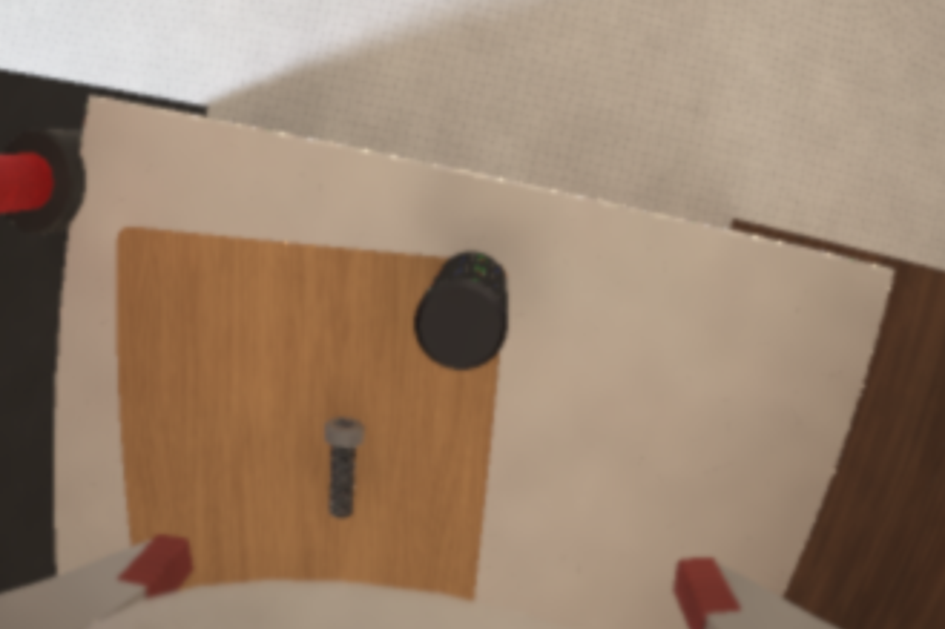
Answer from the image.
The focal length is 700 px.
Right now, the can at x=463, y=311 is 0.274 m from the gripper tips.
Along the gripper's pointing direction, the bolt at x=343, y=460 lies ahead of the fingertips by 0.387 m.
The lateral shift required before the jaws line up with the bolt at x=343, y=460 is 0.101 m to the left.
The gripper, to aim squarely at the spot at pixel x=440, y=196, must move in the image up.
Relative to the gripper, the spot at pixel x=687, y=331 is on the right.
